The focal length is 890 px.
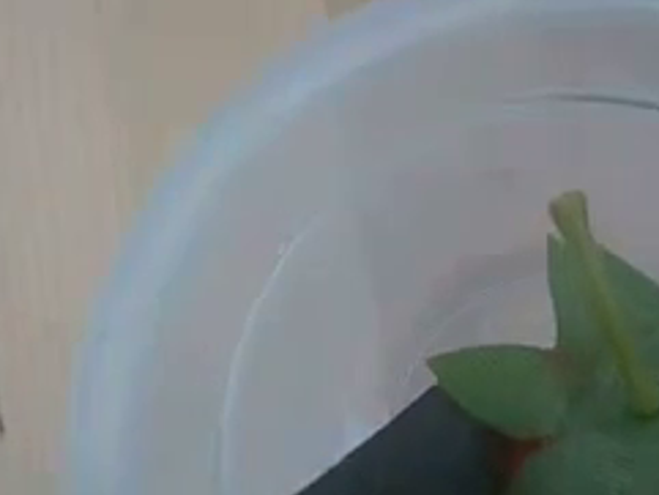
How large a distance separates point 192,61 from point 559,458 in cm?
13.4

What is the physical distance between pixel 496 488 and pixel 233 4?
136mm

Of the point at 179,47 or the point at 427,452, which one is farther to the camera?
the point at 179,47

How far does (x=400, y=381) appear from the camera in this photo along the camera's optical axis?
0.164 meters

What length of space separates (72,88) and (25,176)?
20mm

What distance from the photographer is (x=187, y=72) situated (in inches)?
7.58

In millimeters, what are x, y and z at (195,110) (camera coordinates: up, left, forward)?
(27, 25, 191)

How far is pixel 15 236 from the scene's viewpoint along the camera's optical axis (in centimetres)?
19.2

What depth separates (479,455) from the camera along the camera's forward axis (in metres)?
0.083

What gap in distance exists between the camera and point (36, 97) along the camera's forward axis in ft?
0.648

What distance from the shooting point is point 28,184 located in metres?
0.194

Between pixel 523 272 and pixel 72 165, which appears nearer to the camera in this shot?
pixel 523 272

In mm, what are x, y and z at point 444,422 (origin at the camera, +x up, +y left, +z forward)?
(-16, -11, 83)

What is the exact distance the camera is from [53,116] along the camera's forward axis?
0.643 feet

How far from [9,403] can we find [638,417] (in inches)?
5.35

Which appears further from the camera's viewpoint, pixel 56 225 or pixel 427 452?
pixel 56 225

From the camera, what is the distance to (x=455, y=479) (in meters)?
0.074

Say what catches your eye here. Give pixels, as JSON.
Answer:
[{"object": "round clear plastic tupperware", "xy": [195, 293]}]
